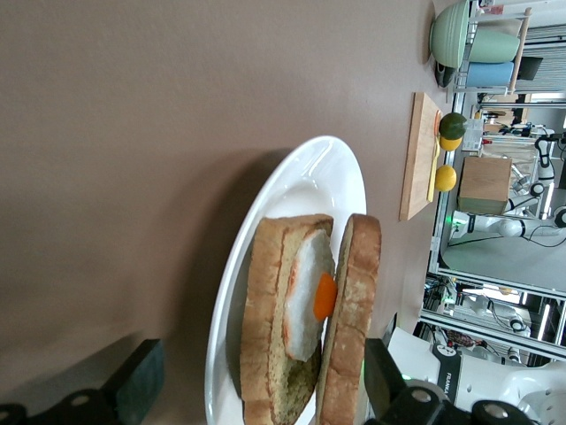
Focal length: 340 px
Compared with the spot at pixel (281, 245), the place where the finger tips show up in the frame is lower.
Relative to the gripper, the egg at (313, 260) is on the right.
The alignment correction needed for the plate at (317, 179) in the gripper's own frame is 1.3 in to the right and 3.2 in up.
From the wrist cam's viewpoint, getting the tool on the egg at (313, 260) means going up.
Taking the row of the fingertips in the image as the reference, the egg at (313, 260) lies above it.
